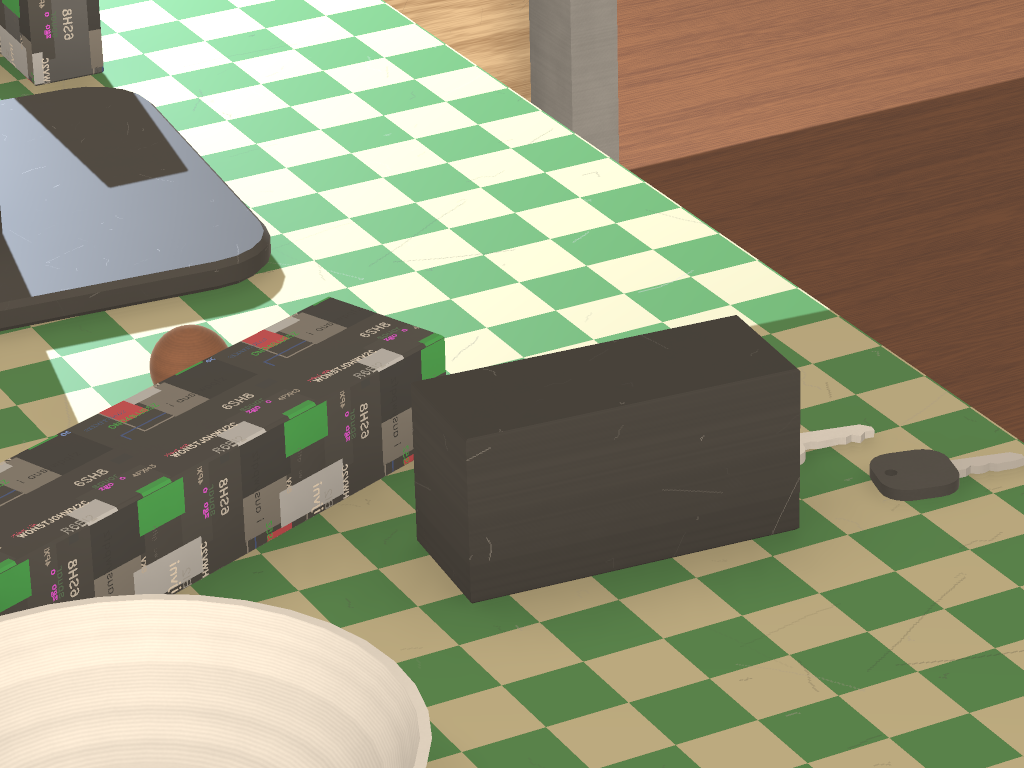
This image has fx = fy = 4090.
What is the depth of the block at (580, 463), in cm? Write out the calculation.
Real span ≈ 11.2 cm
Edges: (415, 498), (799, 418)
Span in the image = √((799 − 415)² + (498 − 418)²) = 392 px
Depth = focal length × real span / span in the image = 4090 × 11.2 / 392 = 116.9 cm
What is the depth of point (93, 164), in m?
1.411
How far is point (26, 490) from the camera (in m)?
1.137
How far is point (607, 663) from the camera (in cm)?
111.6
